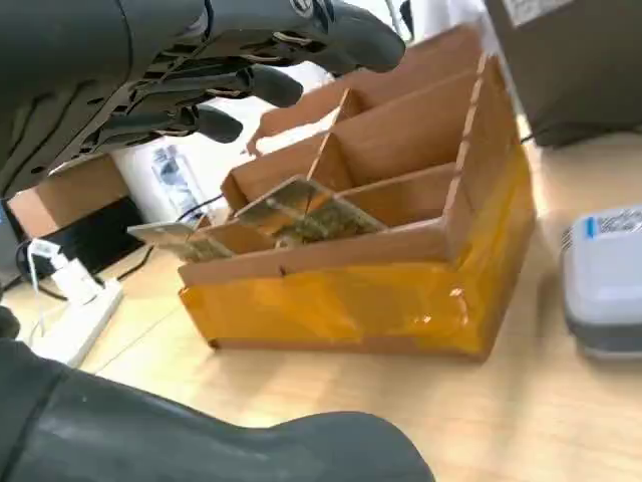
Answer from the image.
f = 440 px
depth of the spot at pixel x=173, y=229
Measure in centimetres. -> About 25.4 cm.
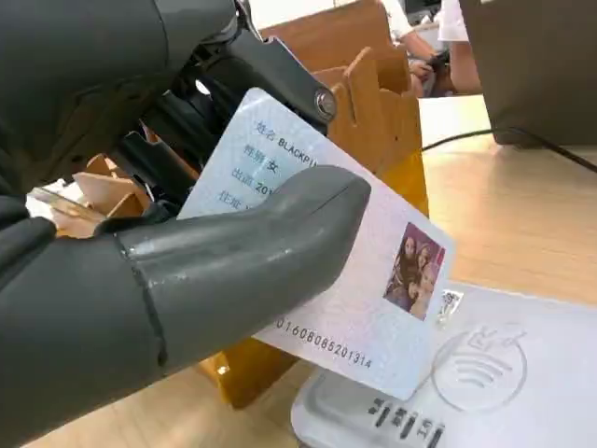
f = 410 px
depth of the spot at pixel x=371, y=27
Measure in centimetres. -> About 23.9 cm.
